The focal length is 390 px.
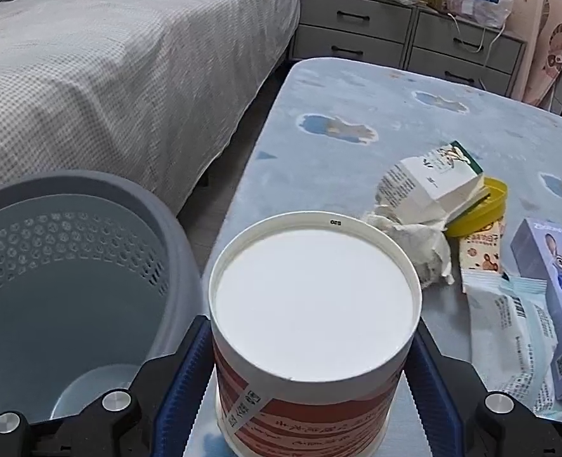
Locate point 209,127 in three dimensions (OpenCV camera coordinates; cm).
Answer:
(-16.1, -22.4, 83.9)

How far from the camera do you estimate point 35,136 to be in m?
0.349

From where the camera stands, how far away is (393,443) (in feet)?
0.568

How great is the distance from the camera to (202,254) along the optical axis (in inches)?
33.77

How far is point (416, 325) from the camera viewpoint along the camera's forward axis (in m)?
0.084

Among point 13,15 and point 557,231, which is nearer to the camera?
point 557,231

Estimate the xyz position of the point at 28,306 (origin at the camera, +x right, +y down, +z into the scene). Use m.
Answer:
(-0.263, 0.078, 0.337)

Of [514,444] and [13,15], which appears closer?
[514,444]

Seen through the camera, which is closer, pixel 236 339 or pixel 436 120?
pixel 236 339

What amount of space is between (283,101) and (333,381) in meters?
0.422

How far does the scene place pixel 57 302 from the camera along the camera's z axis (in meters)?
0.359

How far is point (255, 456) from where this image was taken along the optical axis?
0.114 meters

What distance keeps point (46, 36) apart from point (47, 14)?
24.0 centimetres

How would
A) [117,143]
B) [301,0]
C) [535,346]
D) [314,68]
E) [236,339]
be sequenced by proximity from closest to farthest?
[236,339]
[535,346]
[117,143]
[314,68]
[301,0]

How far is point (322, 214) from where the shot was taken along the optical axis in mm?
112

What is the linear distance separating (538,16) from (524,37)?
120 mm

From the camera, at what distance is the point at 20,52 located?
0.408m

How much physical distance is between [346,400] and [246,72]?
1007 mm

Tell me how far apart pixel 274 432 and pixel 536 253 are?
252 mm

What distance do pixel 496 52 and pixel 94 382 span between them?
165.9 centimetres

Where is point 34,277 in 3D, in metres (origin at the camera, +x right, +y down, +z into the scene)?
(-0.247, 0.047, 0.333)

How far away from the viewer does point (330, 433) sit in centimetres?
9.3

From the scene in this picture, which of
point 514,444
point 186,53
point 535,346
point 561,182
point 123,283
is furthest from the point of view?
point 186,53
